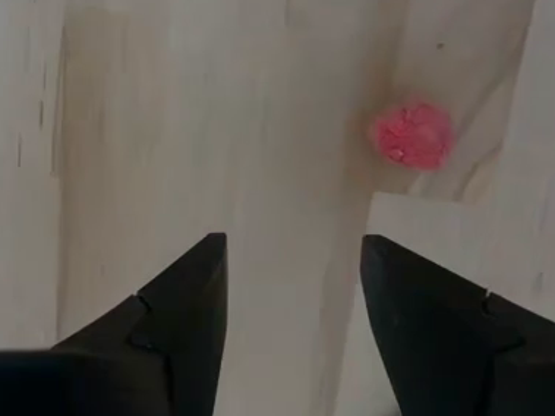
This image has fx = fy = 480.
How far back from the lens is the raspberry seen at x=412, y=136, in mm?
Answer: 178 mm
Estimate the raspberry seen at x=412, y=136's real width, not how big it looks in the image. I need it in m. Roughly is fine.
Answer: 0.03 m
